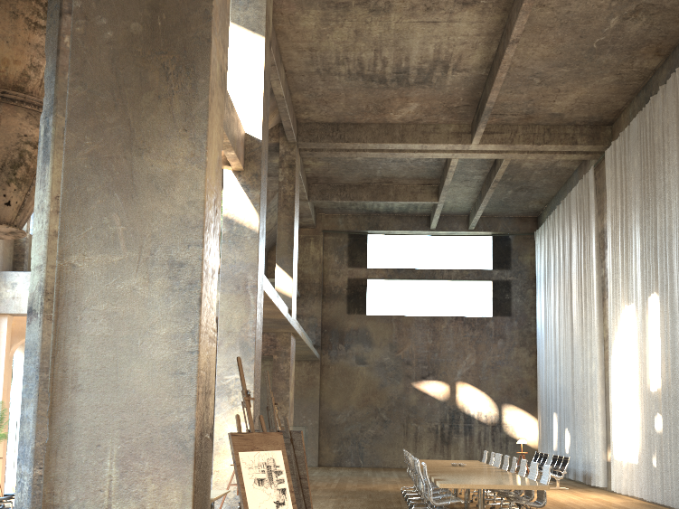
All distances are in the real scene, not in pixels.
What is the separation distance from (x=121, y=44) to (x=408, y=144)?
15.1 meters

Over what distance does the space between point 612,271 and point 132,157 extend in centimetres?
1595

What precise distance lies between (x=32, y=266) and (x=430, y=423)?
23.0 meters

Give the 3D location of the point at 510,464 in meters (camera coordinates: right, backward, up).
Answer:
(6.21, -28.20, -7.60)

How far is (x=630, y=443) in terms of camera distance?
17.7 m

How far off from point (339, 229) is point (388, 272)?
244cm

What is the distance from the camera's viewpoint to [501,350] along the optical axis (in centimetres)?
2907

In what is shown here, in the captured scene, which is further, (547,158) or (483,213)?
(483,213)

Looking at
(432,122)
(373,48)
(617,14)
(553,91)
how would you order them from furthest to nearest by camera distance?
(432,122) → (553,91) → (373,48) → (617,14)

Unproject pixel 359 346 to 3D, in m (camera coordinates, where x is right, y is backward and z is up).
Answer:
(0.74, -29.31, -3.43)

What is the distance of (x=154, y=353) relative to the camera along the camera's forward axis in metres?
5.77

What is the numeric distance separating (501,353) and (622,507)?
529 inches

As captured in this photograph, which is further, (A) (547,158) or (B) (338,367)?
(B) (338,367)

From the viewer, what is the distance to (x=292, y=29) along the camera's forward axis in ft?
53.4

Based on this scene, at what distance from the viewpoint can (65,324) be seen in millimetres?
5841

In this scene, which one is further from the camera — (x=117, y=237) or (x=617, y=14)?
(x=617, y=14)

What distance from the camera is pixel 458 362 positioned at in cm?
2904

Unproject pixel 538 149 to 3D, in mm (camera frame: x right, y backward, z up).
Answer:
(5219, -21099, 2729)

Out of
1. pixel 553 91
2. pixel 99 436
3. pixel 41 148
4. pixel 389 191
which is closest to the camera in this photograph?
pixel 99 436

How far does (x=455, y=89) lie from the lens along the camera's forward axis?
62.0 feet

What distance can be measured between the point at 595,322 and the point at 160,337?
17300mm

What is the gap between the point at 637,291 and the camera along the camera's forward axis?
1774cm

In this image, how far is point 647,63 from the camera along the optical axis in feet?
56.9
